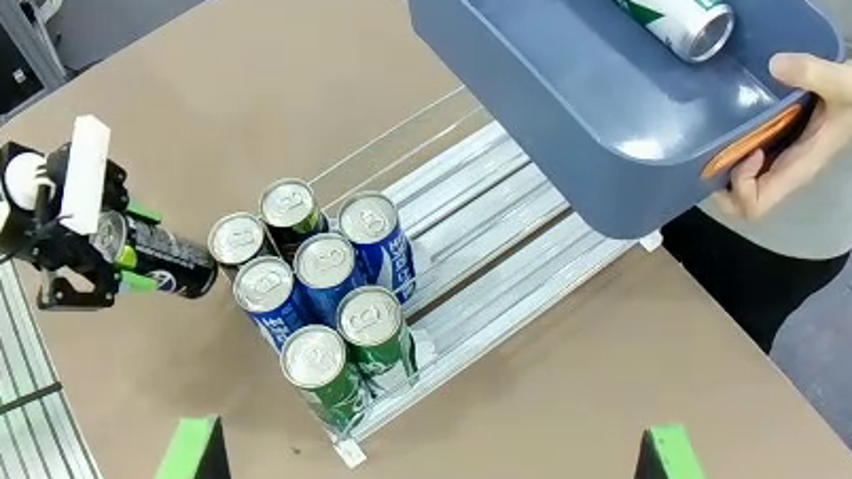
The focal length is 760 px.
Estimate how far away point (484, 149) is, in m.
0.827
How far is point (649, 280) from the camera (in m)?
0.731
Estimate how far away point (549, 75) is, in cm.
55.8
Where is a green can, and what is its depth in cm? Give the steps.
Position in the image: (374, 327)
Endpoints: (350, 351), (407, 328)
Size in pixels = √((407 − 350)² + (351 − 328)²) = 61 px
True size ≈ 4.8 cm
Depth = focal length × true size ÷ size in pixels = 760 × 4.8 ÷ 61 = 59.8 cm
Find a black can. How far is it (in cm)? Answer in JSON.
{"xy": [157, 261], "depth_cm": 61.8}
